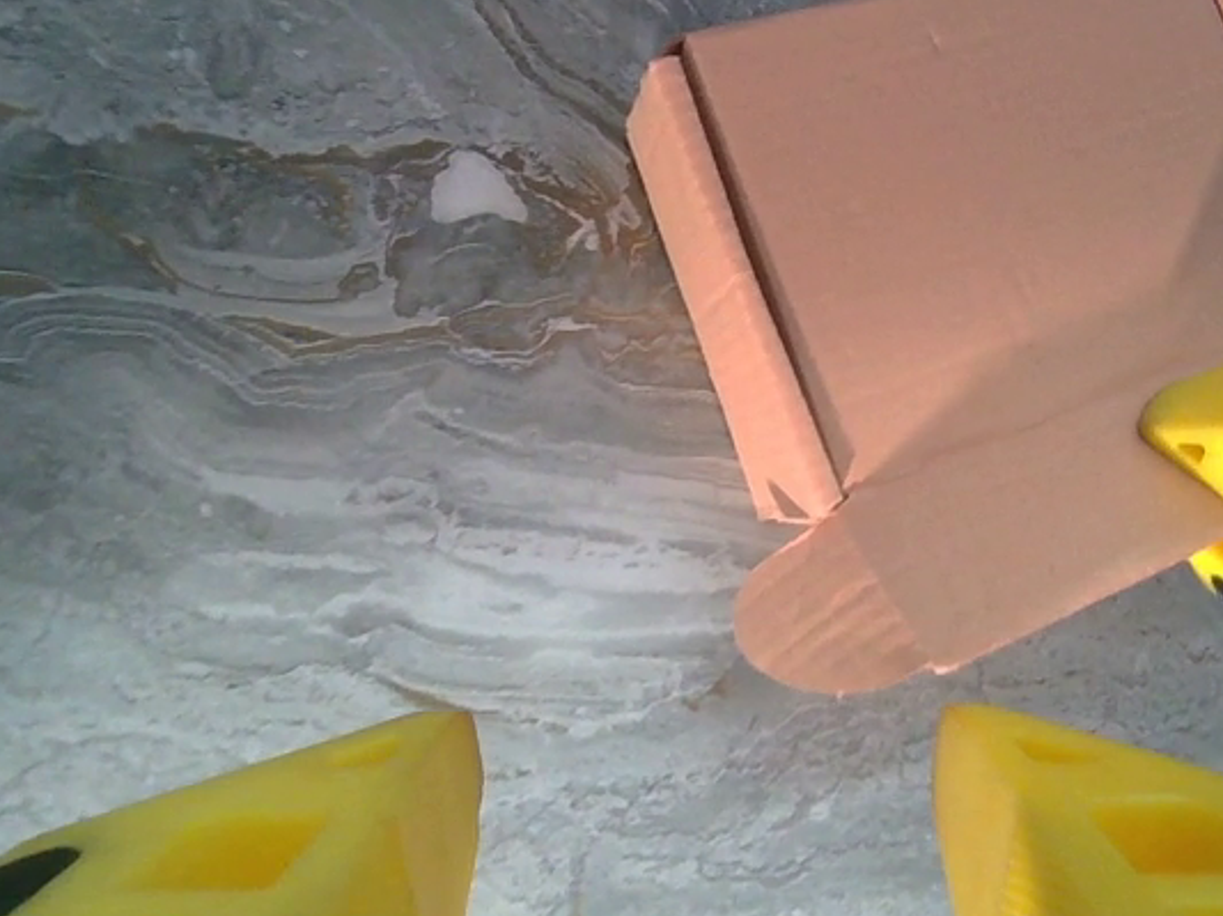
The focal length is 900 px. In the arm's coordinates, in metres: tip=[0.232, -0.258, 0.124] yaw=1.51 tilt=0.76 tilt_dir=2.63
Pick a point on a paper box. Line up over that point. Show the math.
Paper box: at (1001, 258)
Spot straight below the gripper: (508, 691)
Error right in the image ≈ 0.094 m
Error up in the image ≈ 0.092 m
Image right, in the arm's axes = (cos(yaw), sin(yaw)) = (cos(1.51), sin(1.51)) = (0.061, 0.998)
Image up, in the arm's axes = (-sin(yaw), cos(yaw)) = (-0.998, 0.061)
Move = error right × image right + error up × image up = 0.094 × (0.061, 0.998) + 0.092 × (-0.998, 0.061) = (-0.086, 0.099) m
New position = tip + move = (0.232, -0.258) + (-0.086, 0.099) = (0.146, -0.159) m
Length of the move = √((-0.086)² + 0.099²) = 0.131 m
Lined up already (within 0.02 m)? 0.131 ≥ 0.02, so no
